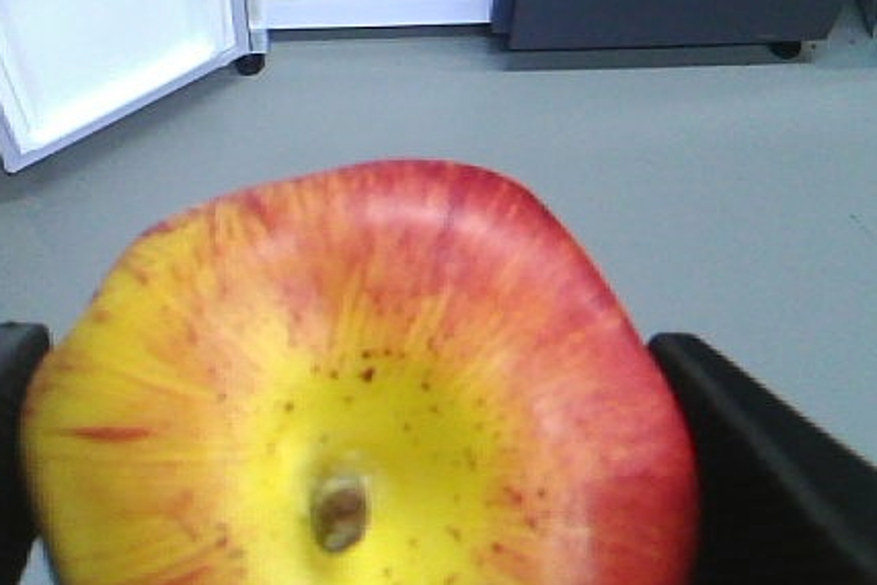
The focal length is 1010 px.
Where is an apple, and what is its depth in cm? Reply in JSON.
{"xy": [352, 425], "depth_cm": 9.7}
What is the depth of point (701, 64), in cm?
153.1
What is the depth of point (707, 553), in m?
0.099
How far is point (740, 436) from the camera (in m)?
0.093
